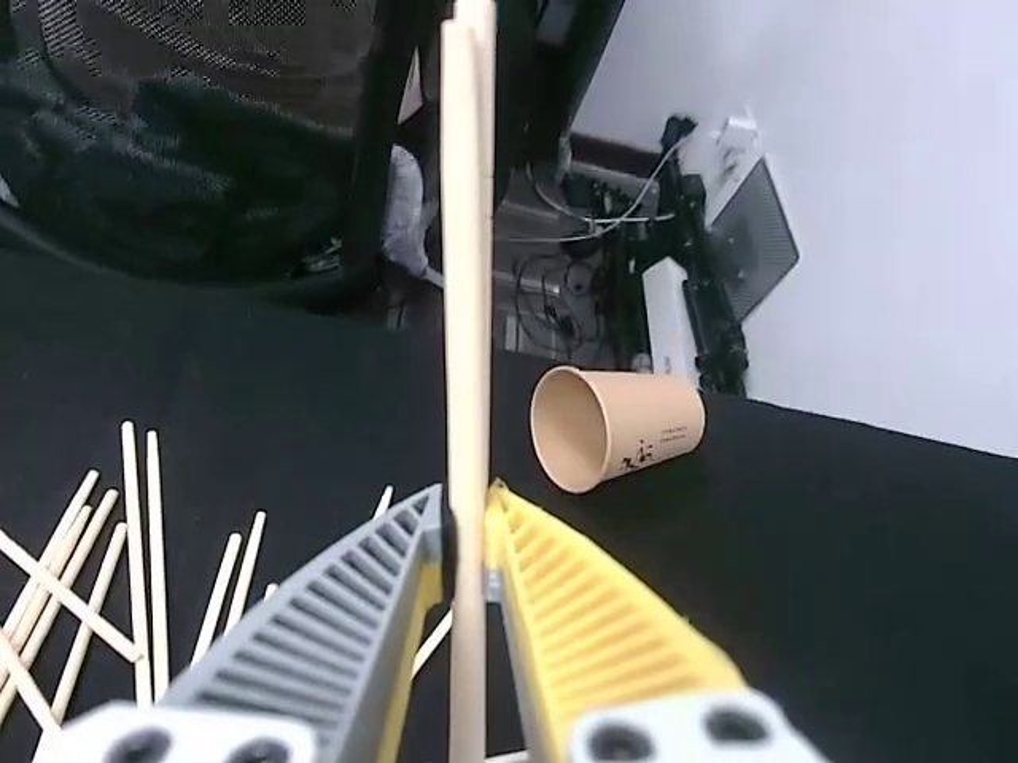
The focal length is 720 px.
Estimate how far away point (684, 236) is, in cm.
142.4
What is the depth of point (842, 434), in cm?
51.8
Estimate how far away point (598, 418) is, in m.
0.433
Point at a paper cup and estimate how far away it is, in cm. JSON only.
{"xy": [613, 426], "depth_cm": 38.8}
